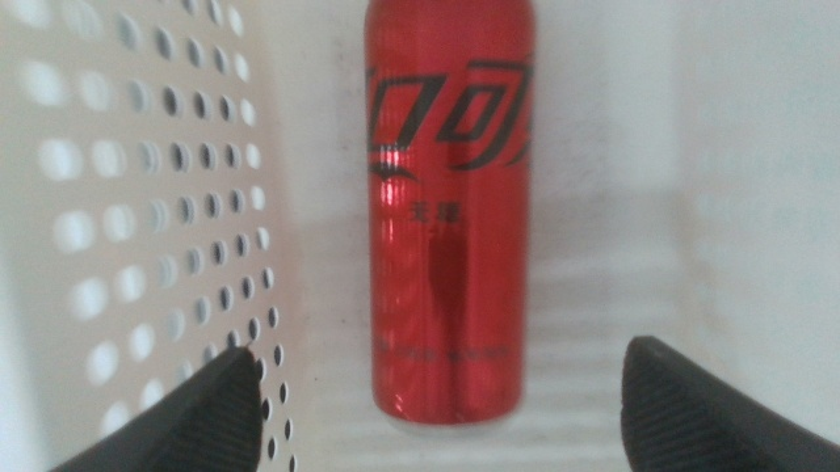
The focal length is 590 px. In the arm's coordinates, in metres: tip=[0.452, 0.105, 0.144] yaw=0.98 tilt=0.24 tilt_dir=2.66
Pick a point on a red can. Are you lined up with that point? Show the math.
Red can: at (450, 46)
Where the gripper would land: (440, 311)
Offset right in the picture ≈ 0.005 m
Offset up in the picture ≈ 0.078 m
Picture right, in the arm's axes = (cos(yaw), sin(yaw)) = (cos(0.98), sin(0.98)) = (0.557, 0.830)
Picture up, in the arm's axes = (-sin(yaw), cos(yaw)) = (-0.830, 0.557)
Move = offset right × picture right + offset up × picture up = 0.005 × (0.557, 0.830) + 0.078 × (-0.830, 0.557) = (-0.062, 0.048) m
Target = tip + move = (0.452, 0.105) + (-0.062, 0.048) = (0.390, 0.153) m
Length of the move = √((-0.062)² + 0.048²) = 0.078 m
Lined up (within 0.02 m)? 0.078 ≥ 0.02, so no
